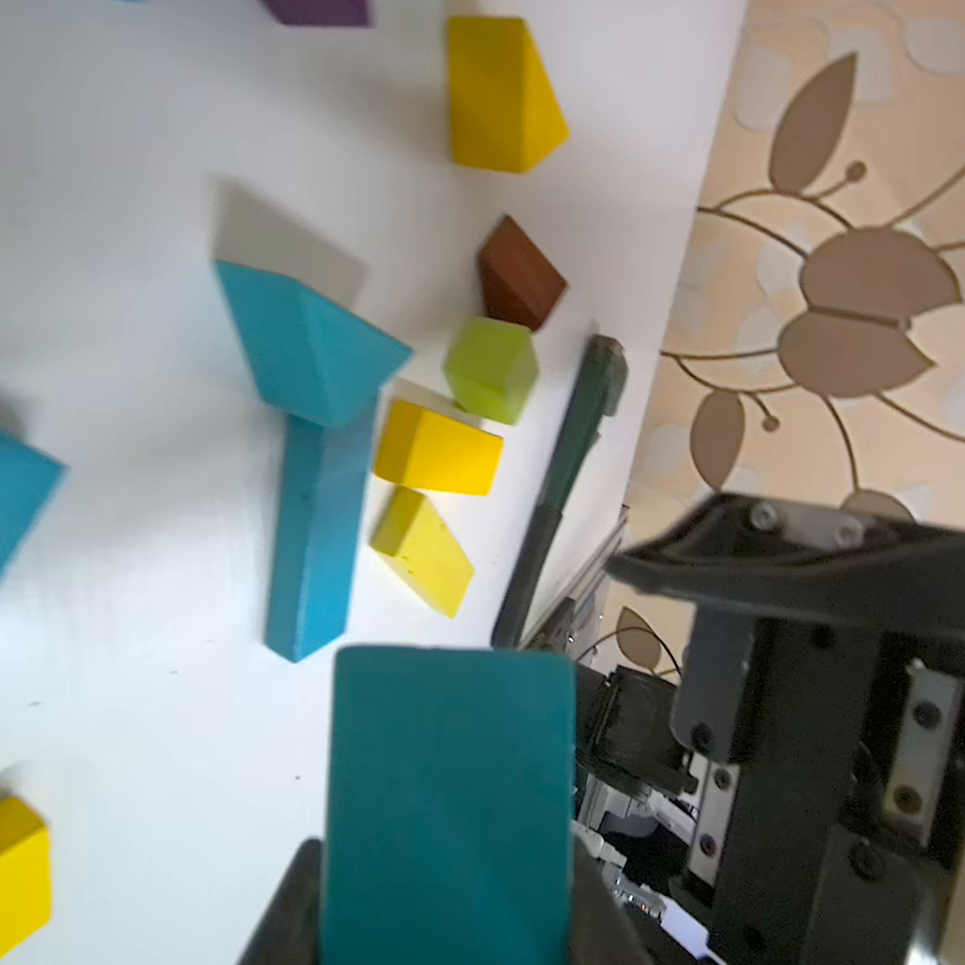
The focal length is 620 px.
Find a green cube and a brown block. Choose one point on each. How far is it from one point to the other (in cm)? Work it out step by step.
Green cube: pixel (490, 365), depth ≈ 26.3 cm
Brown block: pixel (522, 283), depth ≈ 27.3 cm
Gap in the image plane ≈ 3.9 cm
Depth gap = 27.3 - 26.3 = 1.0 cm
Straight-line distance = √(gap in the image plane² + depth gap²) = √(3.9² + 1.0²) = 4.0 cm
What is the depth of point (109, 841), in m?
0.184
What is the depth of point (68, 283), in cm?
12.7
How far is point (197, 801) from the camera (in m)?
0.214
